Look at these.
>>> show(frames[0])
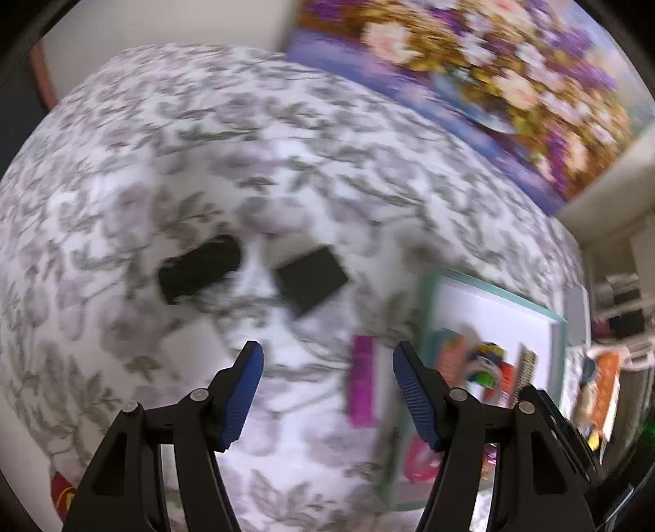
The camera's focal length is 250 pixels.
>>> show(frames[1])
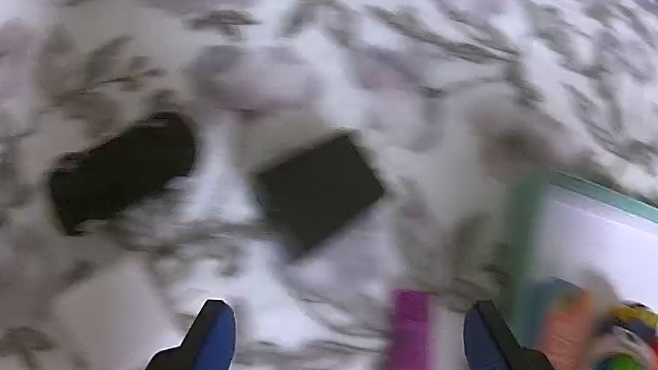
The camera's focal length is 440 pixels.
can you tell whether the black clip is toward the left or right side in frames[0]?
left

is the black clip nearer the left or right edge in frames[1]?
left

